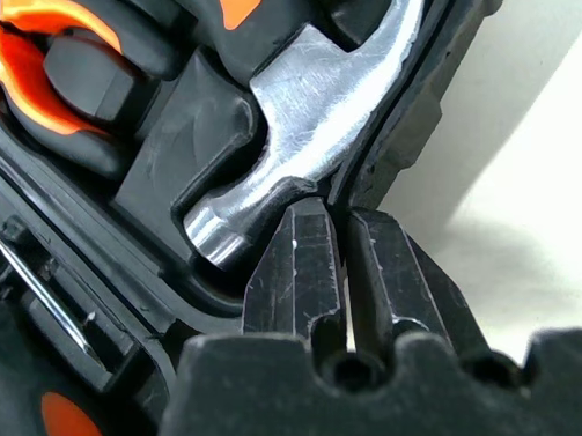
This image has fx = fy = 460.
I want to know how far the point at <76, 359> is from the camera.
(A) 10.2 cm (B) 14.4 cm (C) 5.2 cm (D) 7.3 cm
B
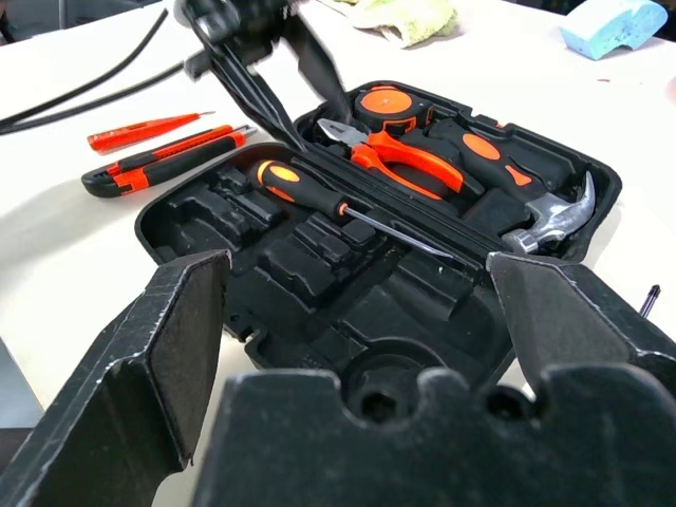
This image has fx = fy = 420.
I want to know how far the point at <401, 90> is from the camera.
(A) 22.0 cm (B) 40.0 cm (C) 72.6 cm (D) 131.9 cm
B
